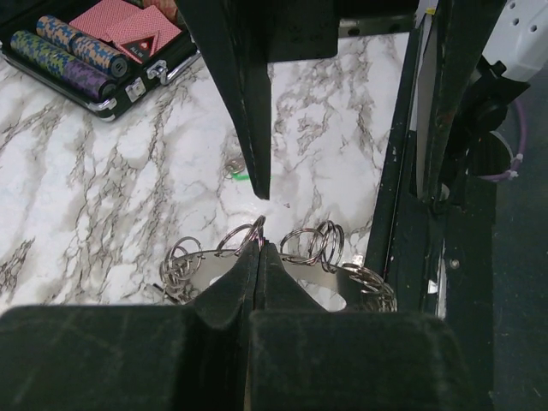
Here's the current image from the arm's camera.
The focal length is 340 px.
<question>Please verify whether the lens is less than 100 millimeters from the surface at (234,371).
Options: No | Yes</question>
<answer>Yes</answer>
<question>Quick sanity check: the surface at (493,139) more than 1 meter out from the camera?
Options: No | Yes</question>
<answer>No</answer>
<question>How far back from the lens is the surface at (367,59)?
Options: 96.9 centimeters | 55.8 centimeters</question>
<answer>55.8 centimeters</answer>
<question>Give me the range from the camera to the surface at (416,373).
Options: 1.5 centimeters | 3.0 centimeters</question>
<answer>3.0 centimeters</answer>
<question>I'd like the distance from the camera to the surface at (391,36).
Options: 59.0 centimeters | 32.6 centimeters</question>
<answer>59.0 centimeters</answer>
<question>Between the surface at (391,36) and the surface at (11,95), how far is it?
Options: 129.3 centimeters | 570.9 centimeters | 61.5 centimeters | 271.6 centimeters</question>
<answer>61.5 centimeters</answer>
